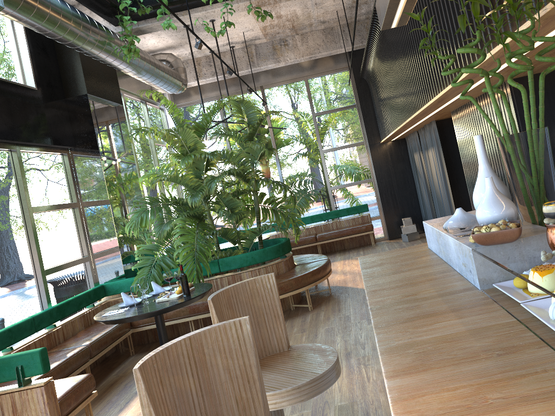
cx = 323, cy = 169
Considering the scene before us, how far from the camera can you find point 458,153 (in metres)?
6.96

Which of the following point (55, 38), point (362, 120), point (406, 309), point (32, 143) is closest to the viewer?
point (406, 309)

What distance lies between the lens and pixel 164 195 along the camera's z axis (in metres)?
6.70

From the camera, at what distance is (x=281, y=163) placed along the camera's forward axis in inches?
409

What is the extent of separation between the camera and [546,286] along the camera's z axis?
112 centimetres

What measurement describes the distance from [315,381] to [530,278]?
48.5 inches

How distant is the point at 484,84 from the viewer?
3924 mm

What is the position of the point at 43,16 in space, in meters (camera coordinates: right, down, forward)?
(-2.57, -1.40, 4.40)

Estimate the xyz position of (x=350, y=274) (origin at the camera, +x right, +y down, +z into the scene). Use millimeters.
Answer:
(431, 1640, 7486)

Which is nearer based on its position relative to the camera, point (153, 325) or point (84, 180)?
point (153, 325)

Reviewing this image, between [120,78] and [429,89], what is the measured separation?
581 cm

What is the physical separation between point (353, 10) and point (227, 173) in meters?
4.36

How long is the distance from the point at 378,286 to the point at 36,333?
4.46 m

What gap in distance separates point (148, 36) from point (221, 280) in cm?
434

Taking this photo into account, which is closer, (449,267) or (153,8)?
(449,267)

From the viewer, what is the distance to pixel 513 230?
1.61m

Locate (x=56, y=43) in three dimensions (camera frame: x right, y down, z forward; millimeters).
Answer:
(-3464, -1639, 6232)

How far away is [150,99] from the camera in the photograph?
372 inches

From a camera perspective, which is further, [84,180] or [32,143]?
[84,180]

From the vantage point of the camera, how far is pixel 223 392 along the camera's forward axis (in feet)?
5.60

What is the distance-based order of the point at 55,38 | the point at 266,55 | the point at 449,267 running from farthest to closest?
the point at 266,55
the point at 55,38
the point at 449,267

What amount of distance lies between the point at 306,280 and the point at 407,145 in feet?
15.5

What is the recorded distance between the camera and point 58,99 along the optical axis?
605 centimetres
